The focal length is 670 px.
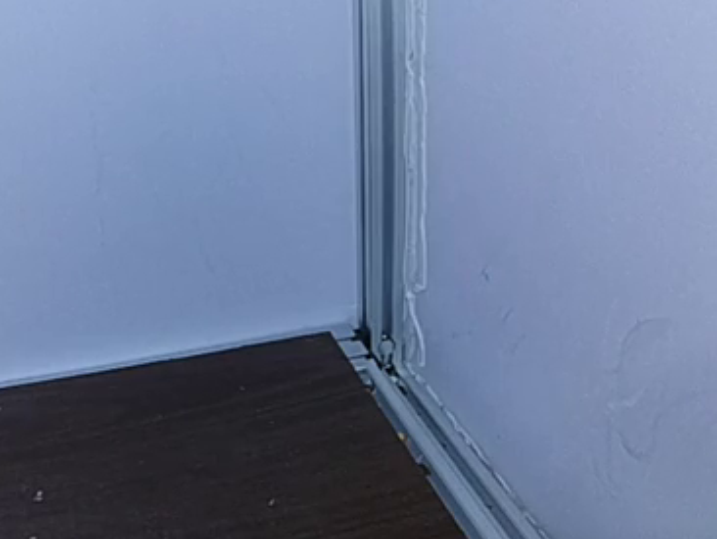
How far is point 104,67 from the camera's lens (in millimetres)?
421

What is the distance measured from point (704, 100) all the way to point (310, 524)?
27.3 centimetres

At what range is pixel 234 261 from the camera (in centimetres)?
50.4

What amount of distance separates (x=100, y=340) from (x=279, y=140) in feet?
0.674

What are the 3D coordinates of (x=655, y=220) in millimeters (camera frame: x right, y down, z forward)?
(126, -21, 264)

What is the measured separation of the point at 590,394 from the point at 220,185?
0.980 feet

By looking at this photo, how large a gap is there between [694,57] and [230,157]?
335 millimetres

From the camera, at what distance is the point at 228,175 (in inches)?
18.90

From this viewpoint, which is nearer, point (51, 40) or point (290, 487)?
point (290, 487)

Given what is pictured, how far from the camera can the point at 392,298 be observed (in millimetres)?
541

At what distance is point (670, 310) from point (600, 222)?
2.33 inches

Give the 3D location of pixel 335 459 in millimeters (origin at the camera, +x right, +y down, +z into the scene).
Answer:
(-13, 112, 381)

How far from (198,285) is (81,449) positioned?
6.49 inches

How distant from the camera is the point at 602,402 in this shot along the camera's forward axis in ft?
1.029

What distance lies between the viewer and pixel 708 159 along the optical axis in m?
0.229

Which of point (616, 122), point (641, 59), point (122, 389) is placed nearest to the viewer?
point (641, 59)

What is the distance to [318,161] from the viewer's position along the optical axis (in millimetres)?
503

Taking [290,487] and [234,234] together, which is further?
[234,234]

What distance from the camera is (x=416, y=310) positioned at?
20.24 inches

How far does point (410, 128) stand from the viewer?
1.578ft

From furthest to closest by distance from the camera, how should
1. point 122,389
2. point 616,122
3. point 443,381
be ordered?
point 443,381 → point 122,389 → point 616,122

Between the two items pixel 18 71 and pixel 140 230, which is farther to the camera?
pixel 140 230

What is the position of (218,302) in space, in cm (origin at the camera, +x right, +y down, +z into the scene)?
(-10.9, 2.6, 51.2)
